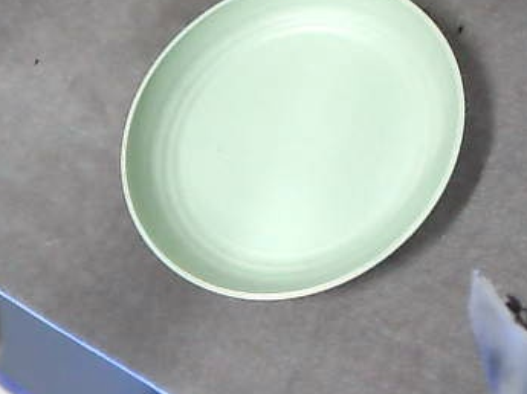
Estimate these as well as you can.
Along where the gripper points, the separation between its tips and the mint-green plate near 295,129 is 26.2 centimetres.
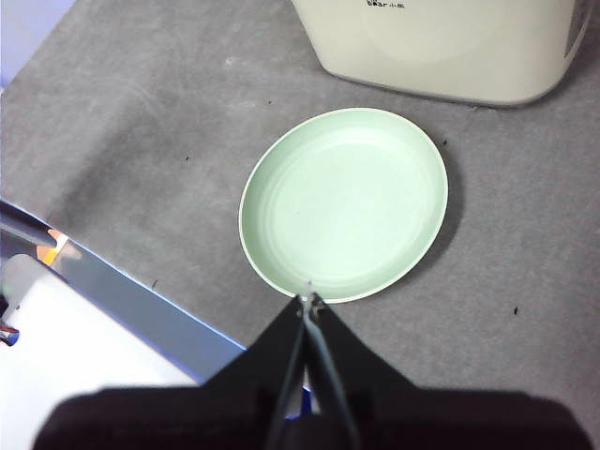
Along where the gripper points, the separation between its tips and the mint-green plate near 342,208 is 26.3 centimetres.
